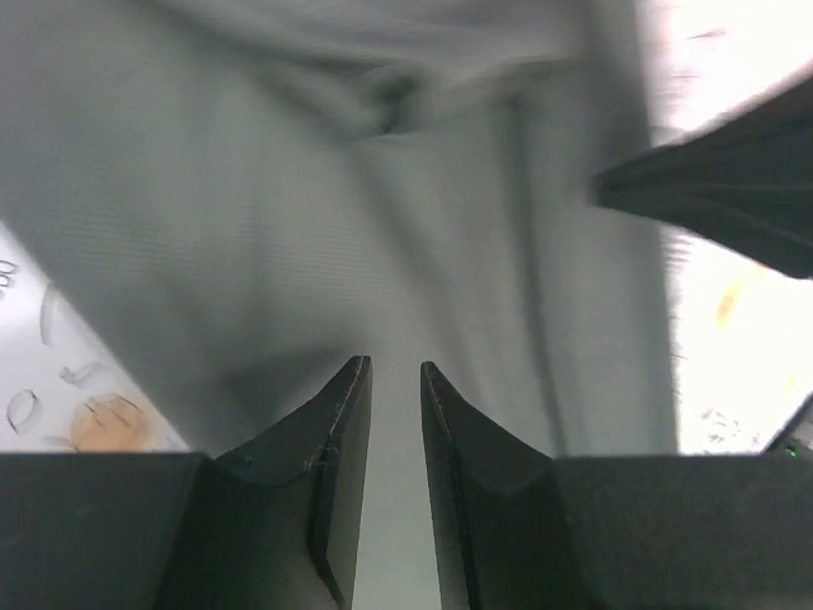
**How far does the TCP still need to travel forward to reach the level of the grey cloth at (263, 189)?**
2.5cm

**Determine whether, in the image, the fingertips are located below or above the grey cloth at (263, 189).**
below

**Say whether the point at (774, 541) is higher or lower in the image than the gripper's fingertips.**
lower

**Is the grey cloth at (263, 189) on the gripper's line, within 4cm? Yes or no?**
no

